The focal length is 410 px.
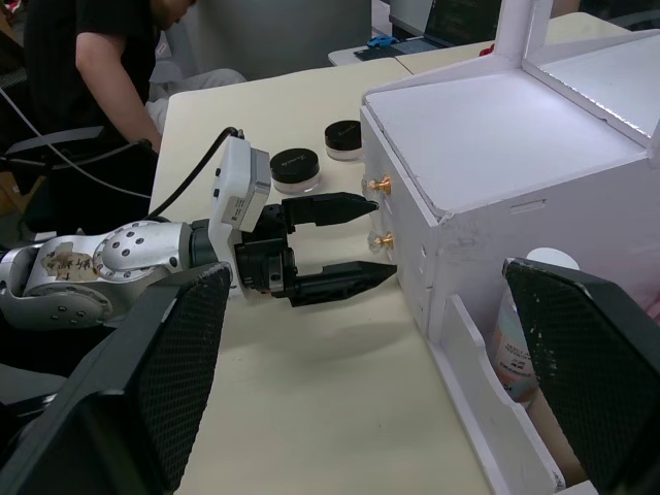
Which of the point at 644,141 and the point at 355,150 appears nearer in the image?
the point at 644,141

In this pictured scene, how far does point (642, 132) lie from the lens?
21.1 cm

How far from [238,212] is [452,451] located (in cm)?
18.6

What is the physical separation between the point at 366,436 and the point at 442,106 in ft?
0.739

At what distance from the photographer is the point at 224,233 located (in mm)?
249

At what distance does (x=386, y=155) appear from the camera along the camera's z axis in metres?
0.261

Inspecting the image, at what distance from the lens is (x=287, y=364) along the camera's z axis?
28.2 centimetres

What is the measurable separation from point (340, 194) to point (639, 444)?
0.851 ft

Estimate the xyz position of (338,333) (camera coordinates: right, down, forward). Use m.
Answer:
(0.008, 0.065, 0.297)

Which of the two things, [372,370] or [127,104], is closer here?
[372,370]

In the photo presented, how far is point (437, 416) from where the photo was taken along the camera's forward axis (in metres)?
0.247

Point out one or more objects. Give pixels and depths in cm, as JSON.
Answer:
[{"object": "person", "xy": [93, 62], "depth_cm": 83.6}]

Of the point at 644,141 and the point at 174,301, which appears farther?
the point at 644,141

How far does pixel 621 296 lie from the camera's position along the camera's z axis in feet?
0.238

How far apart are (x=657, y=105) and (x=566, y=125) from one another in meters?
0.047

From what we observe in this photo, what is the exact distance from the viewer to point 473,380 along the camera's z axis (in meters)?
0.216

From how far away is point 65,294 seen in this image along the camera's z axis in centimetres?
26.8

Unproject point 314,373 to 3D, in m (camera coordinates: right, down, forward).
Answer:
(-0.010, 0.088, 0.274)
